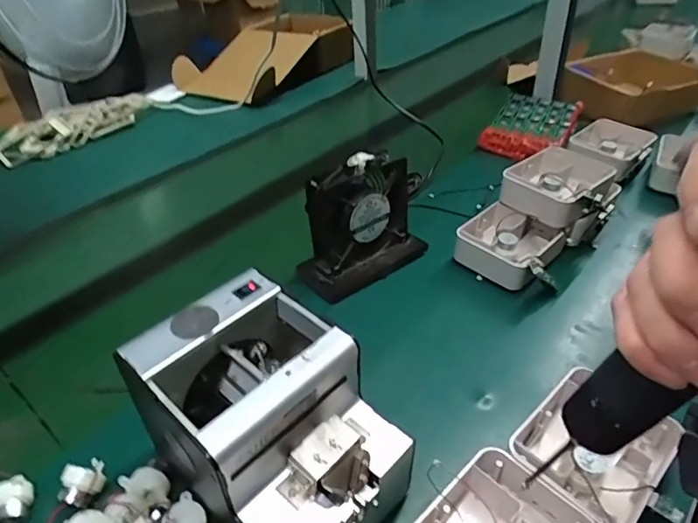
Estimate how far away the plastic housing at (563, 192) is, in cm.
66.6
